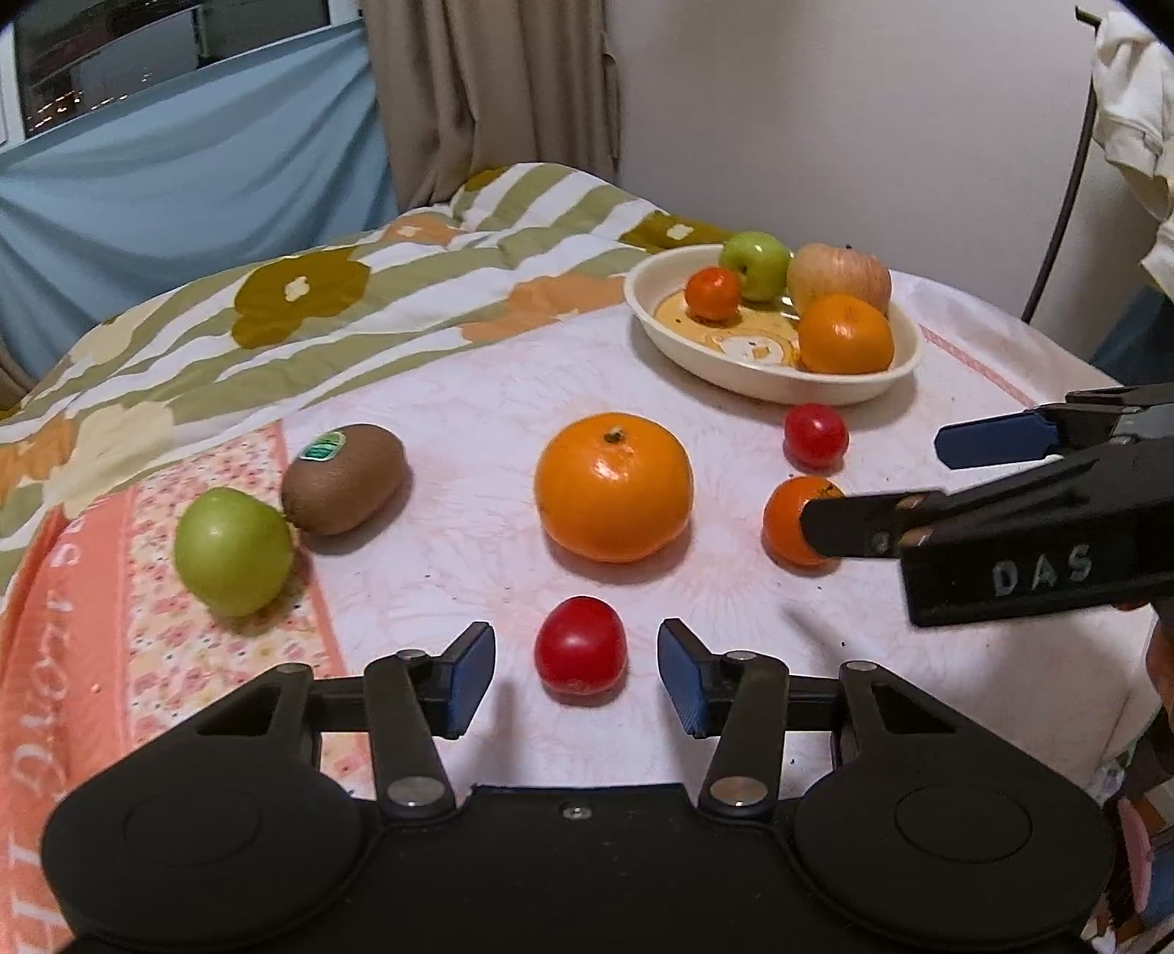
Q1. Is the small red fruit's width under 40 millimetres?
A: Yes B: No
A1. A: Yes

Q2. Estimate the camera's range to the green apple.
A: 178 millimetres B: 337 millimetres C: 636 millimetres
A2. A: 178 millimetres

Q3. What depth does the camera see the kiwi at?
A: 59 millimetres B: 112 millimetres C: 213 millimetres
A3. C: 213 millimetres

